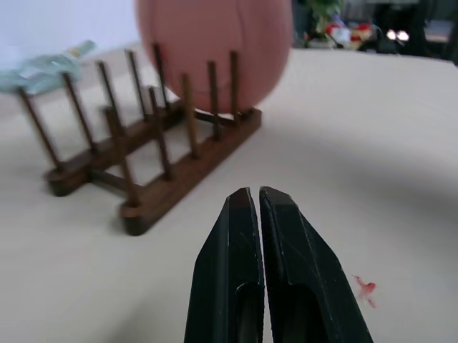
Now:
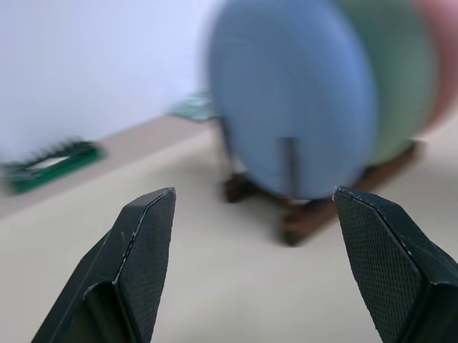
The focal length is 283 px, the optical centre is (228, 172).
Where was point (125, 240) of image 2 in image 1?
on the gripper
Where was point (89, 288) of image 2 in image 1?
on the gripper
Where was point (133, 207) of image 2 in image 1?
on the gripper
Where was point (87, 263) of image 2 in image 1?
on the gripper
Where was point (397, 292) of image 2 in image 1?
on the gripper
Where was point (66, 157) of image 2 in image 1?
out of view
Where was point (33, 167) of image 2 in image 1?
out of view
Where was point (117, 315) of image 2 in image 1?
on the gripper
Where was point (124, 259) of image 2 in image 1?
on the gripper
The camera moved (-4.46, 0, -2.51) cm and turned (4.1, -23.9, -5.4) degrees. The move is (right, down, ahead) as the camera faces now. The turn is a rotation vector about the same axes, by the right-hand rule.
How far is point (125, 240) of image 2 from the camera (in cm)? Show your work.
In image 1: it moves with the camera, so can't triangulate
Depth by eye ≈ 6.5 cm
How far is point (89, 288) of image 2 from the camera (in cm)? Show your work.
In image 1: it moves with the camera, so can't triangulate
Depth by eye ≈ 5.6 cm
